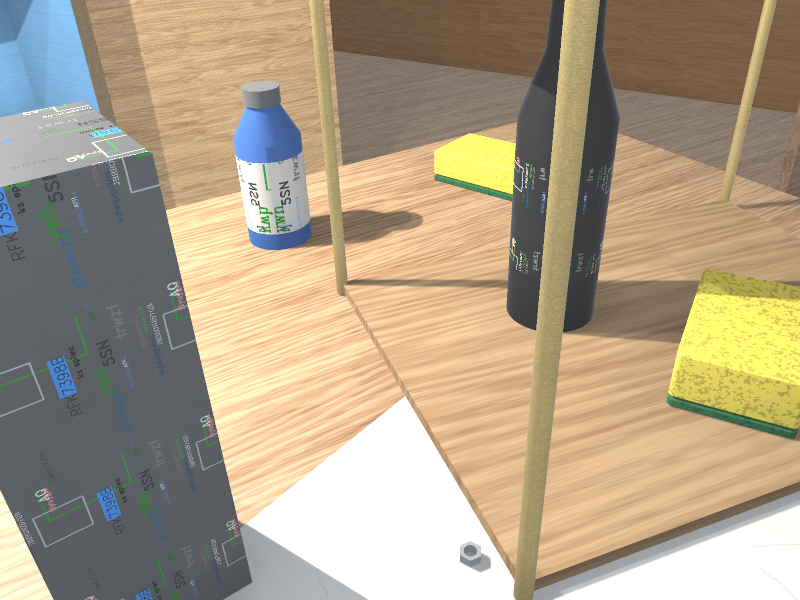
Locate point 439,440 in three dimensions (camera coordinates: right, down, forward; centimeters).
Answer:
(2.2, 7.7, 38.5)

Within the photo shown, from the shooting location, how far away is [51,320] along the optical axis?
8.43 inches

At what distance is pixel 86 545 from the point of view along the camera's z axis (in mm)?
257

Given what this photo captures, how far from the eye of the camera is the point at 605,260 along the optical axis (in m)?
0.547

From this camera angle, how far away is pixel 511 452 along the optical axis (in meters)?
0.376

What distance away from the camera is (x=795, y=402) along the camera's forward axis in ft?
1.196

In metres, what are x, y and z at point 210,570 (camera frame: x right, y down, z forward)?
(-0.082, 0.117, 0.302)

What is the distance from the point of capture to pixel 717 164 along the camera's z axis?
234.9 centimetres

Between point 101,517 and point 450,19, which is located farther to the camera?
point 450,19

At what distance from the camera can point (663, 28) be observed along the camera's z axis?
2899 millimetres

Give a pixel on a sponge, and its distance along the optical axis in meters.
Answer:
(741,354), 0.379 meters

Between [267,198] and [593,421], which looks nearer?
[593,421]

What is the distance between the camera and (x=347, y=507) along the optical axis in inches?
14.10

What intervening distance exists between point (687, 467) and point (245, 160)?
15.46 inches

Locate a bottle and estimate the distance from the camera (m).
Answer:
(271, 170), 0.562 m

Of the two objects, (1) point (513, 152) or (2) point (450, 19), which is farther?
(2) point (450, 19)

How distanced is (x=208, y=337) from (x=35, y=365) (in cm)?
27.7

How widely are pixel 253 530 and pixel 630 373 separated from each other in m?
0.239

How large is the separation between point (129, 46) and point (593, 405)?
4.741 feet
